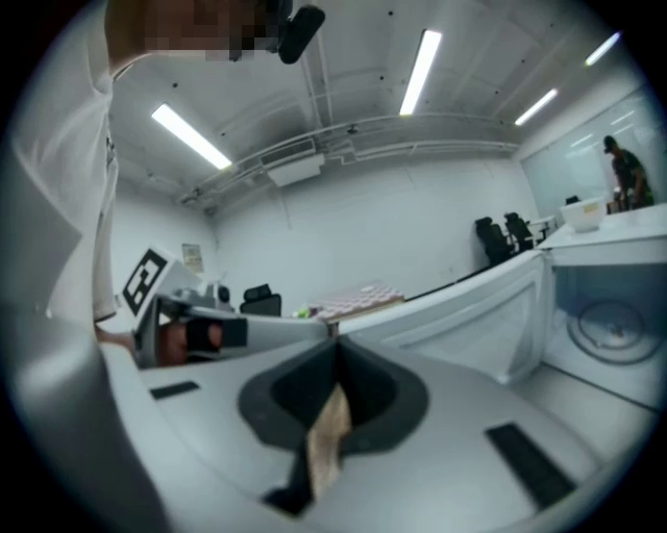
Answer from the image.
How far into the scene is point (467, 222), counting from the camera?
2.71 m.
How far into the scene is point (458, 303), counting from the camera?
0.16 m.
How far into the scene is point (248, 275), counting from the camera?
3.04 m.
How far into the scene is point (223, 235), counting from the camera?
3.14 m.
